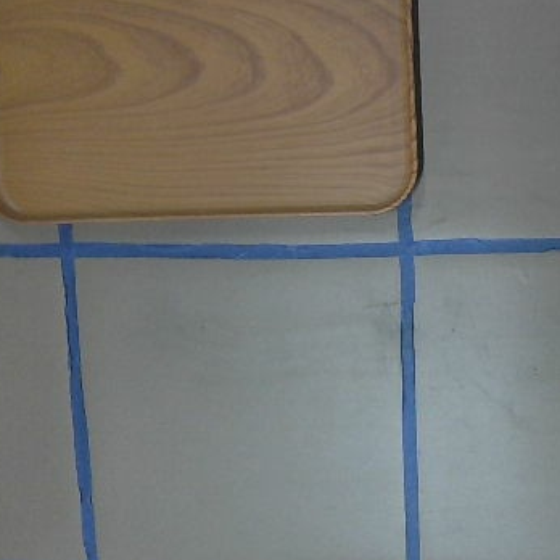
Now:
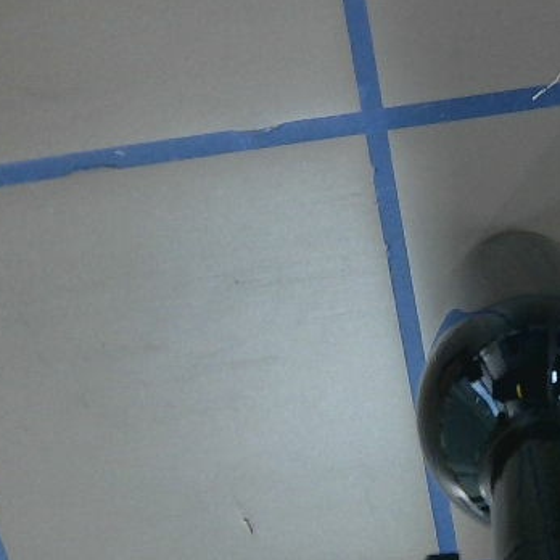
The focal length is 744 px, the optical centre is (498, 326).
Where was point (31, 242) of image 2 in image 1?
[507, 293]
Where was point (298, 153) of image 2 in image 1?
out of view
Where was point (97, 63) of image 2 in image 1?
out of view
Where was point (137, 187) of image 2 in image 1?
out of view
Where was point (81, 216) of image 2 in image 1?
[546, 280]
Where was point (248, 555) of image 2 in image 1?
out of view
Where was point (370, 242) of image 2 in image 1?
out of view
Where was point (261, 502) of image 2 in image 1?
out of view
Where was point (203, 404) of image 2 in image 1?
out of view
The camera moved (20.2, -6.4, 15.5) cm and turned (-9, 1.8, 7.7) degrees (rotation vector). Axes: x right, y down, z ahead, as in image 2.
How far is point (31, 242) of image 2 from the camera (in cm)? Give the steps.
In image 1: (507, 293)
Lens distortion: small
With the camera's turn undone = (507, 293) rotated by (9, -1.8, -7.7) degrees = (471, 175)
Parallax in x = 471 − 31 = 440 px
Pixels from centre = 471 − 498 = -27 px
Depth = (focal length × move right − pixels from centre × move ahead) / parallax = (744 × 20.2 − (-27) × 15.5) / 440 = (15028.8 − (-418.5)) / 440 = 15447.3 / 440 = 35.1 cm
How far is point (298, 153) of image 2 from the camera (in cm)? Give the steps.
In image 1: out of view, so can't triangulate
Estimated depth ≈ 34.2 cm
